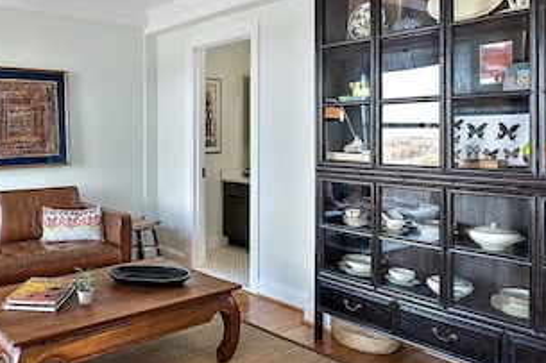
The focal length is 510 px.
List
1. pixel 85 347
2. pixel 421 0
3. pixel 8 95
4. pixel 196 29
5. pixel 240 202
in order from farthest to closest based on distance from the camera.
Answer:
pixel 240 202
pixel 196 29
pixel 8 95
pixel 421 0
pixel 85 347

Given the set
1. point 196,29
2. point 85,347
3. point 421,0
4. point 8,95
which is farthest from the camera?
point 196,29

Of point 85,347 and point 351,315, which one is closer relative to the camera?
point 85,347

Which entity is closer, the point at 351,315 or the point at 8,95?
the point at 351,315

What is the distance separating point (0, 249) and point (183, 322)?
1.78 m

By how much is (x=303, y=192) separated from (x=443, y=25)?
5.07 feet

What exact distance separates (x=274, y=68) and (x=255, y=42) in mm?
330

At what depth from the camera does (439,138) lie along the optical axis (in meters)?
2.94

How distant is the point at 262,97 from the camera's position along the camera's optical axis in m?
4.12

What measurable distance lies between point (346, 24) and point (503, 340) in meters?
1.91

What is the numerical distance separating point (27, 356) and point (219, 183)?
12.7ft

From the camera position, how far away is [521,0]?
2680mm

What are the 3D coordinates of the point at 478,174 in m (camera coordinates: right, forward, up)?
(0.97, 2.81, 0.05)

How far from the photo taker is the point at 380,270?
3204 millimetres

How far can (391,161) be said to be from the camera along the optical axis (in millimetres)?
3147

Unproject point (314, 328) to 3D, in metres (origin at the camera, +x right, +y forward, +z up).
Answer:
(0.22, 3.51, -0.93)

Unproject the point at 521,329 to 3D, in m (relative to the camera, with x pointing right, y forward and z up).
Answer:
(1.09, 2.72, -0.66)

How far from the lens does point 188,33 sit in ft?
15.7

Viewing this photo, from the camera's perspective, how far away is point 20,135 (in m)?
4.11

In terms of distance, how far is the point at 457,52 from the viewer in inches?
114

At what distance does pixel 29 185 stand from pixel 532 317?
3701 mm

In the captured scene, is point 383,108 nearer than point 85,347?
No

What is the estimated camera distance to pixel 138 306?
8.21 feet
